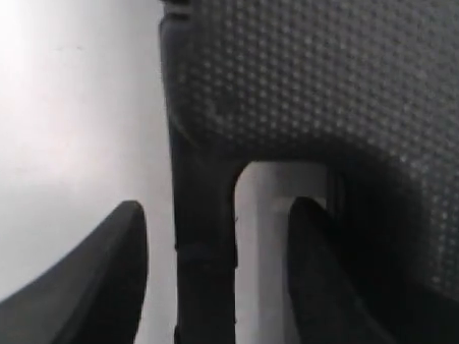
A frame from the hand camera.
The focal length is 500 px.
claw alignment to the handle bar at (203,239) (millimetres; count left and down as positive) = (3, -7)
